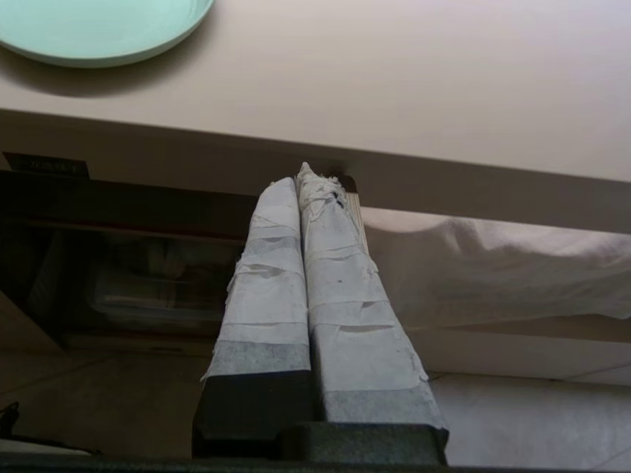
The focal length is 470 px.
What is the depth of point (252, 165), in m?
0.378
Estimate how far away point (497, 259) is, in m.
0.711
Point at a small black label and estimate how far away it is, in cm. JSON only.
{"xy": [25, 164], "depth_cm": 40.7}
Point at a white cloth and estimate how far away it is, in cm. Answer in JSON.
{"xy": [471, 272], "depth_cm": 73.1}
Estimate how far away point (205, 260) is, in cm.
101.7
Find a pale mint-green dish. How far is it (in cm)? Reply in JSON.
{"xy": [83, 10], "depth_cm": 38.4}
